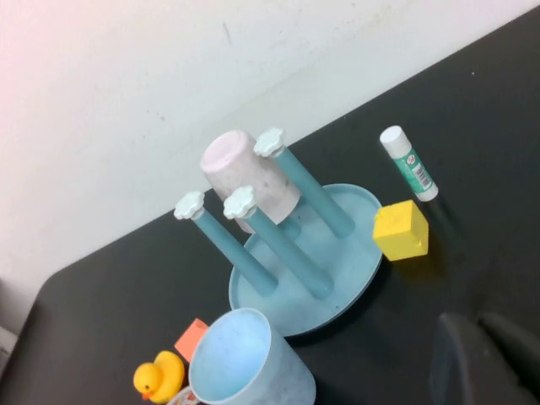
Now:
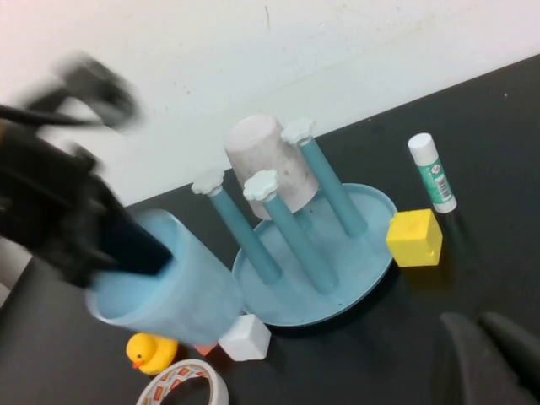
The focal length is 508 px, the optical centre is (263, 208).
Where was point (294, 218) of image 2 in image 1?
[278, 229]
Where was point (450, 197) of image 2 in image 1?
[430, 184]
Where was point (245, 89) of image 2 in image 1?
[217, 106]
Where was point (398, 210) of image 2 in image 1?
[382, 205]
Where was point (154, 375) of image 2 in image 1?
[165, 402]
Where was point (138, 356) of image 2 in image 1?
[146, 387]
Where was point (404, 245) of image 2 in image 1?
[391, 239]
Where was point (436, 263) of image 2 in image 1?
[425, 252]
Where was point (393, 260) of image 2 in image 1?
[383, 255]
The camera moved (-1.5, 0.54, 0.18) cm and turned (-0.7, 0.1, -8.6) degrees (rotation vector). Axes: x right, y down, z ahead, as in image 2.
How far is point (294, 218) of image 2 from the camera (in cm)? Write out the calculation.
Match in image 1: (278, 229)
Lens distortion: small
With the camera's turn undone = (278, 229) rotated by (0.7, -0.1, 8.6) degrees = (274, 225)
Shift in x = 274 - 294 = -20 px
Pixels from centre = 274 - 263 = 11 px
Depth = (focal length × move right - pixels from centre × move ahead) / shift = (508 × (-1.5) - 11 × 0.18) / (-20) = (-762 - 1.98) / (-20) = -763.98 / (-20) = 38.2 cm
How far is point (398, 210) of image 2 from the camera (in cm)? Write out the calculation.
Match in image 1: (382, 205)
Lens distortion: small
With the camera's turn undone = (382, 205) rotated by (0.7, -0.1, 8.6) degrees = (381, 217)
Shift in x = 381 - 398 = -17 px
Pixels from centre = 381 - 263 = 118 px
Depth = (focal length × move right - pixels from centre × move ahead) / shift = (508 × (-1.5) - 118 × 0.18) / (-17) = (-762 - 21.24) / (-17) = -783.24 / (-17) = 46.1 cm
